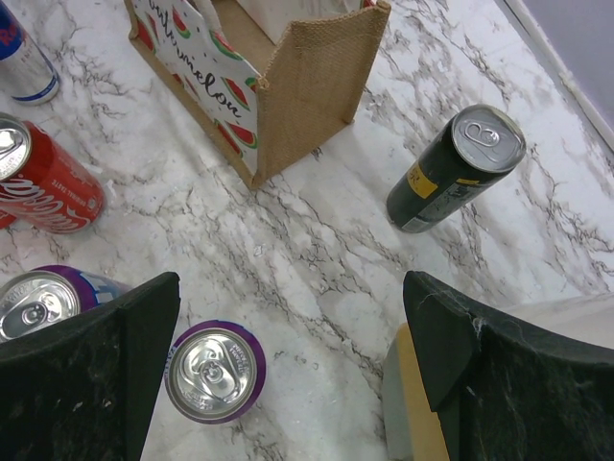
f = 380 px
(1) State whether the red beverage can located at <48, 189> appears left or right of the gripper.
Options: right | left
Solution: left
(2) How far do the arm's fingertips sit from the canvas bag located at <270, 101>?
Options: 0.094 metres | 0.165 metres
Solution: 0.165 metres
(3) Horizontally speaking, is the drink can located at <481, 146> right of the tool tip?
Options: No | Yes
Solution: Yes
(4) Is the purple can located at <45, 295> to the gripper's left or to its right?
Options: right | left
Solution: left
